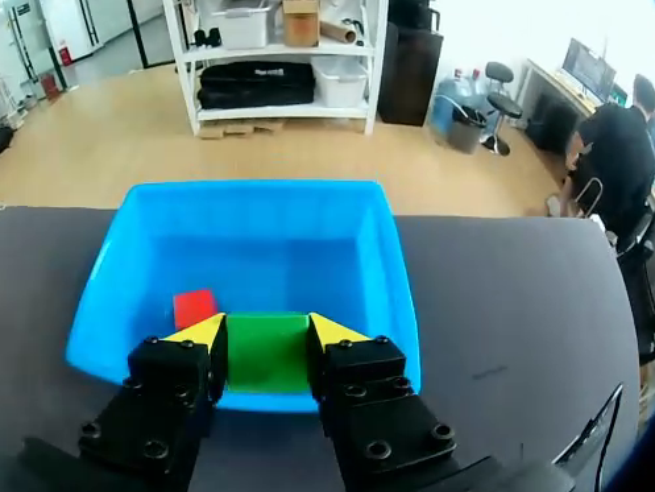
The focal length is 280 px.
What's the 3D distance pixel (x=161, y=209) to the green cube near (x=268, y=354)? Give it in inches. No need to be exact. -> ~7in
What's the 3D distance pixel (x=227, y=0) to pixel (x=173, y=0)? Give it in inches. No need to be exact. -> ~11in
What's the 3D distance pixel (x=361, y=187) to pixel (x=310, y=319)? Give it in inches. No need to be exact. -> ~6in
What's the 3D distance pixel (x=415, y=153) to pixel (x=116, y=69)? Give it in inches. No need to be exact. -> ~137in
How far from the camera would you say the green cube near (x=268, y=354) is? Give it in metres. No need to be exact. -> ~0.10m
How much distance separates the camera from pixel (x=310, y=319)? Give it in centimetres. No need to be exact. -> ~11cm
